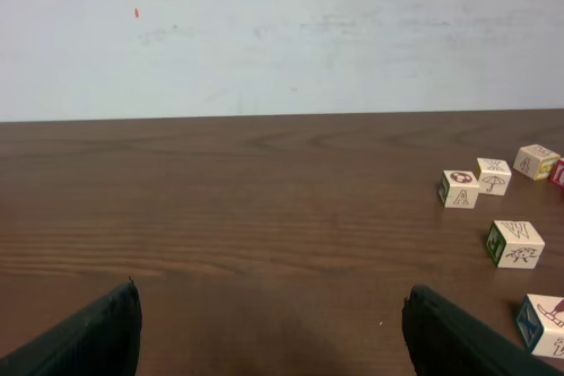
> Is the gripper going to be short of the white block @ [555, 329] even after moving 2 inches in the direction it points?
Yes.
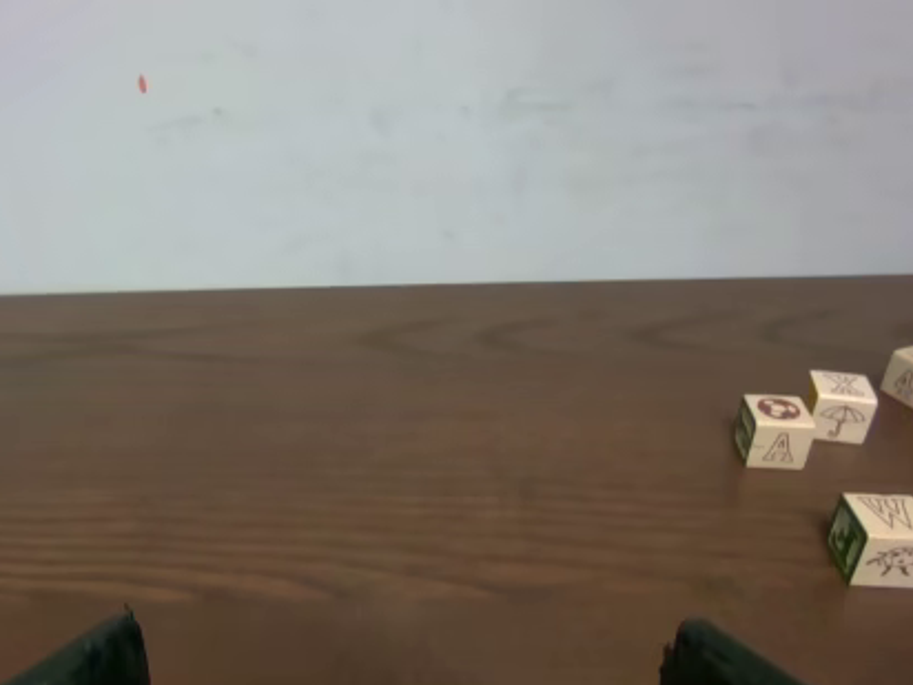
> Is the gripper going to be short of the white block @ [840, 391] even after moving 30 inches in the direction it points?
No.
